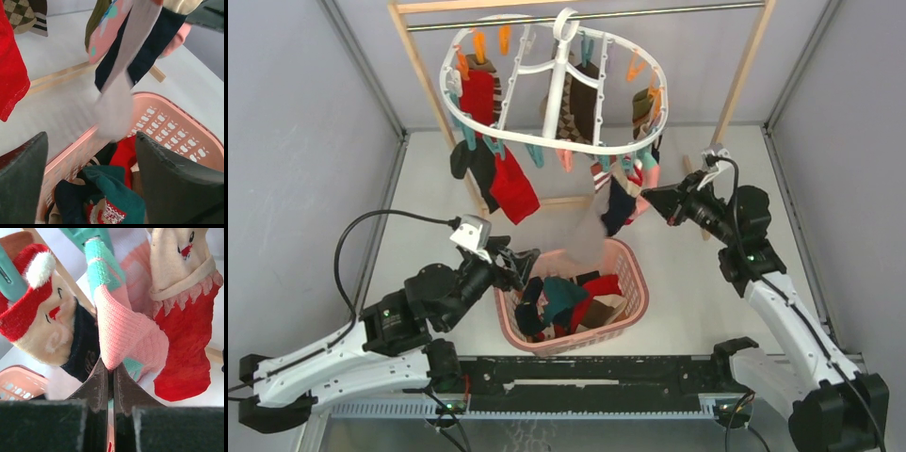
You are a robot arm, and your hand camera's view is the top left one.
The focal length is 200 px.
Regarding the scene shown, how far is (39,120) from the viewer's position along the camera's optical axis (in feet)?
1.509

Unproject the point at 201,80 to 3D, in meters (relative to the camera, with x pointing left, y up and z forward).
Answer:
(-0.304, 0.109, 0.716)

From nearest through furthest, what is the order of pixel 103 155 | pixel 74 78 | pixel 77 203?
pixel 77 203 → pixel 103 155 → pixel 74 78

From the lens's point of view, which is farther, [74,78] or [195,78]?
[195,78]

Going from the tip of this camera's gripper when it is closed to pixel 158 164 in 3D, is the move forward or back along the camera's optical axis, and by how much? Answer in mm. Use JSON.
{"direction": "back", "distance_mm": 51}

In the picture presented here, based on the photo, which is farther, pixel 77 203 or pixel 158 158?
pixel 77 203

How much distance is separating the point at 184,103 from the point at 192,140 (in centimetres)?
29.1

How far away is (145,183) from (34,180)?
0.213 ft

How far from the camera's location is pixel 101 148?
0.411m

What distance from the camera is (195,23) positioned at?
0.308 metres

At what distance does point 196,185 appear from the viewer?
2.48 inches

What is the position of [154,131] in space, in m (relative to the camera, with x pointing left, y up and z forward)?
(-0.081, -0.037, 0.400)

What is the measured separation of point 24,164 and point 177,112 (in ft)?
0.977

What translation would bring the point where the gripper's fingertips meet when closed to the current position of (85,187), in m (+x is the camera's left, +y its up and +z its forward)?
(0.029, -0.106, 0.178)

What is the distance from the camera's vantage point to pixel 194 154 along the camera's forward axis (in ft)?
1.204

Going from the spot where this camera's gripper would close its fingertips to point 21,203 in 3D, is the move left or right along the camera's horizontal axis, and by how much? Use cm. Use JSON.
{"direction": "left", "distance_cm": 2.6}

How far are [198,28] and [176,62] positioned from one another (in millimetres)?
182

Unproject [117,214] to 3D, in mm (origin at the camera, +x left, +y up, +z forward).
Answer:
(-7, -125, 244)

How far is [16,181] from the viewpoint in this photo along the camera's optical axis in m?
0.084

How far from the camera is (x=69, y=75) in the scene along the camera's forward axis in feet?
1.811

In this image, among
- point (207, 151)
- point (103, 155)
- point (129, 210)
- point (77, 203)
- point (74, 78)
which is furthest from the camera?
point (74, 78)

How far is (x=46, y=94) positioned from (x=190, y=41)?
633mm

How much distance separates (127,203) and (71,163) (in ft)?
0.332

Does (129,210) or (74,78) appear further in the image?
(74,78)

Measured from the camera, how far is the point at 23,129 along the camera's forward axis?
0.437 m

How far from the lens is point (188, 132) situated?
354mm

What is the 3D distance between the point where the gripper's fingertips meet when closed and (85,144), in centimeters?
15.5
